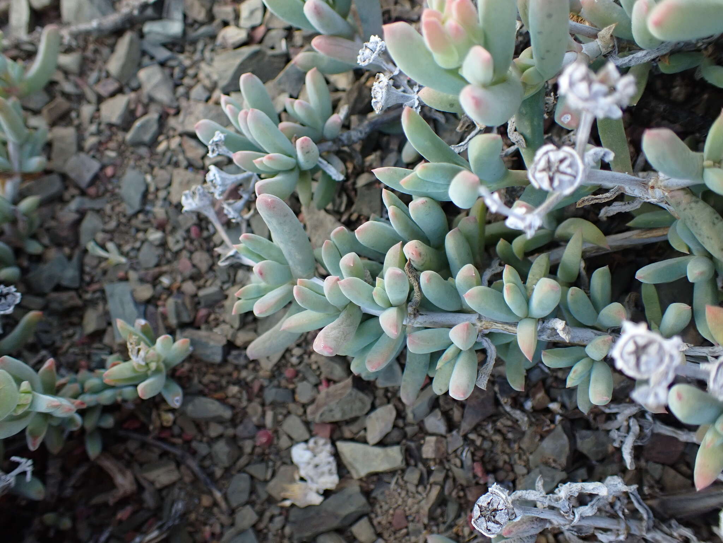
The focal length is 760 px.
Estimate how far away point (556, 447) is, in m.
0.18
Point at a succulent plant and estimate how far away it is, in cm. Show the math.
Position in the image: (281, 139)
Endpoints: (222, 106), (343, 174)
Apparent size = sqrt((343 - 222)^2 + (174 - 106)^2) = 139 px
Physical size: about 3.4 cm
Distance = focal length * physical size / apparent size = 760 * 3.4 / 139 = 18.6 cm
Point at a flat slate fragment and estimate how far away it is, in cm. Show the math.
Position in the image: (369, 458)
Endpoints: (339, 455), (404, 462)
Apparent size = sqrt((404 - 339)^2 + (462 - 455)^2) = 65 px
Physical size: about 1.7 cm
Distance = focal length * physical size / apparent size = 760 * 1.7 / 65 = 19.9 cm
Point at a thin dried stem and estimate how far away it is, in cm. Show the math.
Position in the image: (185, 461)
Endpoints: (118, 429), (228, 509)
Apparent size = sqrt((228 - 118)^2 + (509 - 429)^2) = 136 px
Physical size: about 3.6 cm
Distance = focal length * physical size / apparent size = 760 * 3.6 / 136 = 20.1 cm
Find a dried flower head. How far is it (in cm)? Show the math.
Position in the image: (596, 89)
Endpoints: (557, 82), (632, 97)
Apparent size = sqrt((632 - 557)^2 + (97 - 82)^2) = 76 px
Physical size: about 1.1 cm
Distance = focal length * physical size / apparent size = 760 * 1.1 / 76 = 11.0 cm
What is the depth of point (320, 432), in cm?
19.9
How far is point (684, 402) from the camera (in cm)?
12.7
